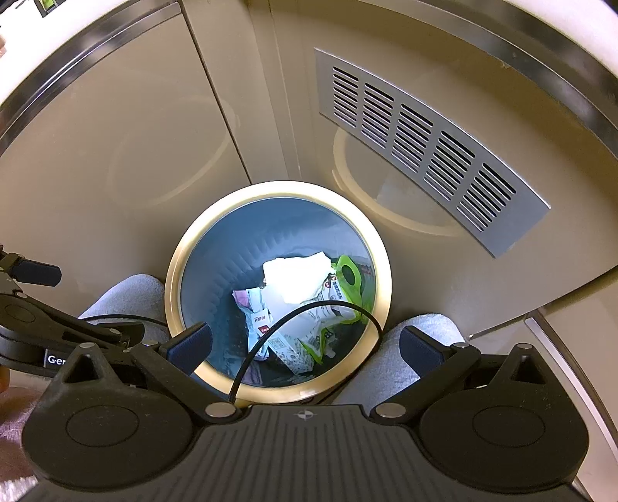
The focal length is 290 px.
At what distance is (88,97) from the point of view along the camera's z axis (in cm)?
17.7

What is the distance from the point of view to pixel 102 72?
0.17 m

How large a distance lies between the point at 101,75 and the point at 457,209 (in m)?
0.34

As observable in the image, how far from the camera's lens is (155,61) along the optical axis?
203 millimetres

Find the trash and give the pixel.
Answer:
[294,286]

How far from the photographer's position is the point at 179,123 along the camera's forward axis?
0.28 meters

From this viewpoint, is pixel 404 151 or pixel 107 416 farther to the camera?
pixel 404 151

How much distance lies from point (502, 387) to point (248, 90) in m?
0.36

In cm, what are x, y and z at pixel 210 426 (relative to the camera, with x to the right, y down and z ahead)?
(-2.1, 3.7, 5.4)

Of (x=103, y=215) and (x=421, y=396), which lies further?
(x=103, y=215)

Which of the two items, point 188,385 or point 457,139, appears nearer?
point 188,385

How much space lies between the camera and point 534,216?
0.14 metres

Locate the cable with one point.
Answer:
[309,306]

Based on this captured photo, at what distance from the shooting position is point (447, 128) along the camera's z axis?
16.4 cm

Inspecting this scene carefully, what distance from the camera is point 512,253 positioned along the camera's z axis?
17.9cm

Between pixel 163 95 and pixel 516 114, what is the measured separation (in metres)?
0.31

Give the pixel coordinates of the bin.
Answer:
[174,270]

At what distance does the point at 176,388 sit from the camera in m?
0.07

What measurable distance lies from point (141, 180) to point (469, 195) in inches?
13.19

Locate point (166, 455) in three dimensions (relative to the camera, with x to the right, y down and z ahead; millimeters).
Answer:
(-28, 38, 42)
